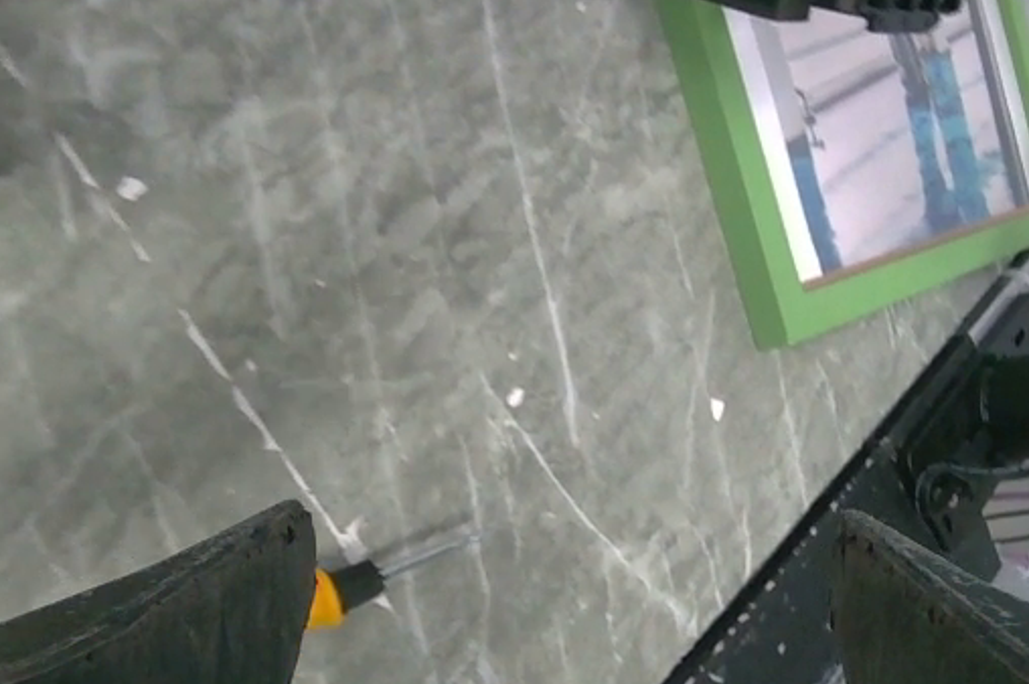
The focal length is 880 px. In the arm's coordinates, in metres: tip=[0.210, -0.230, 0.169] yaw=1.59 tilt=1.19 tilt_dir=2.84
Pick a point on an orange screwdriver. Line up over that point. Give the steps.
Orange screwdriver: at (347, 585)
Where the gripper would land: (274, 549)
Gap right in the picture ≈ 0.019 m
Gap up in the picture ≈ -0.010 m
Picture right, in the arm's axes = (cos(yaw), sin(yaw)) = (cos(1.59), sin(1.59)) = (-0.019, 1.000)
Picture up, in the arm's axes = (-sin(yaw), cos(yaw)) = (-1.000, -0.019)
Move = gap right × picture right + gap up × picture up = 0.019 × (-0.019, 1.000) + (-0.010) × (-1.000, -0.019) = (0.010, 0.019) m
Goal = tip + move = (0.210, -0.230) + (0.010, 0.019) = (0.220, -0.211) m
Distance to move = √(0.010² + 0.019²) = 0.021 m
Lined up before moving (within 0.02 m)? 0.021 ≥ 0.02, so no
